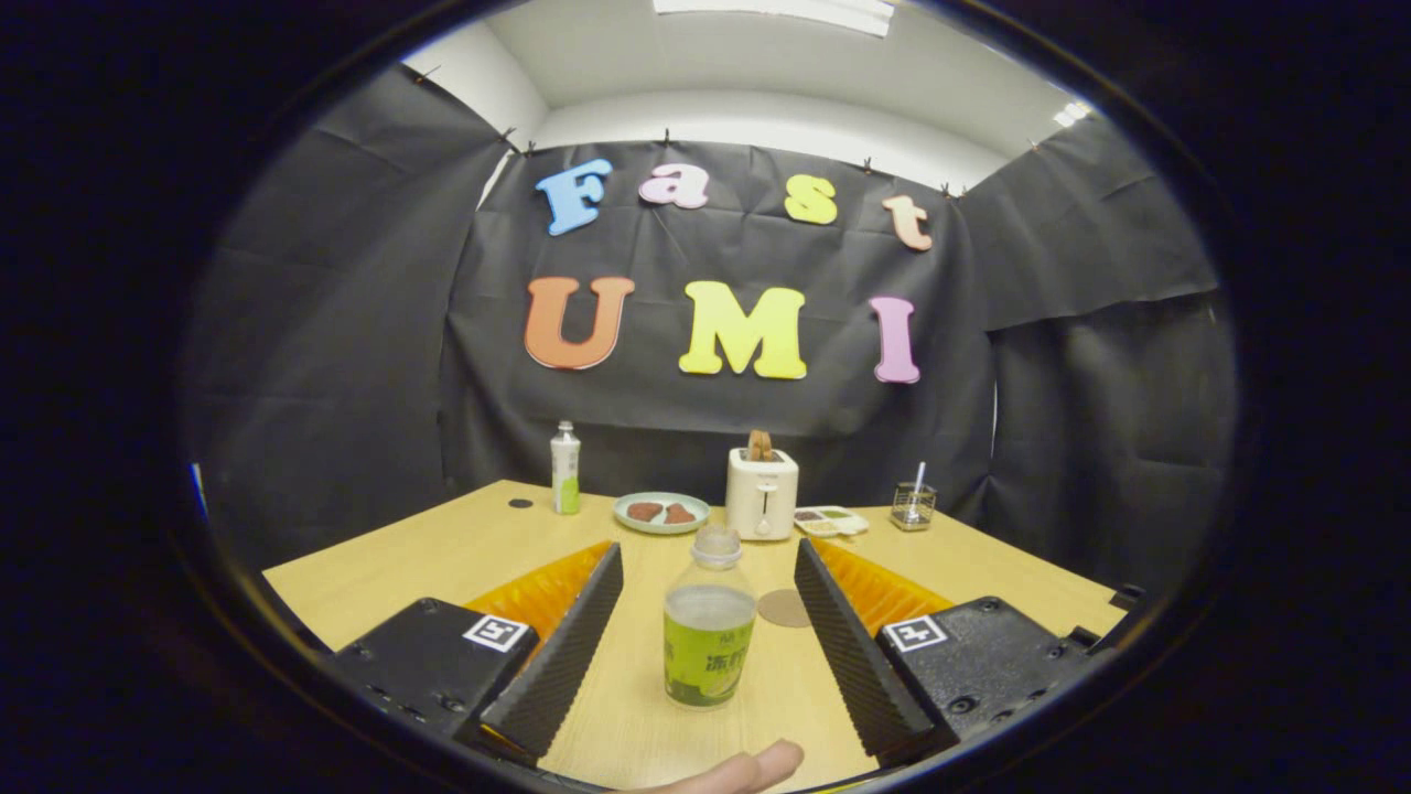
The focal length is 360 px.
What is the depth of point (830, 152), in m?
1.019
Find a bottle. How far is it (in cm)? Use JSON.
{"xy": [710, 618], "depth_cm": 16.5}
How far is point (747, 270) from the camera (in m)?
0.968
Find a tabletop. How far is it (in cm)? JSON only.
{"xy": [441, 551], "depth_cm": 35.7}
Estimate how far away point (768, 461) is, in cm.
68.3
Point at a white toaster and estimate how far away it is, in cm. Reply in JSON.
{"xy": [762, 493], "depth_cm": 61.1}
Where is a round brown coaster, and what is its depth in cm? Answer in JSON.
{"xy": [784, 608], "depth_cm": 36.8}
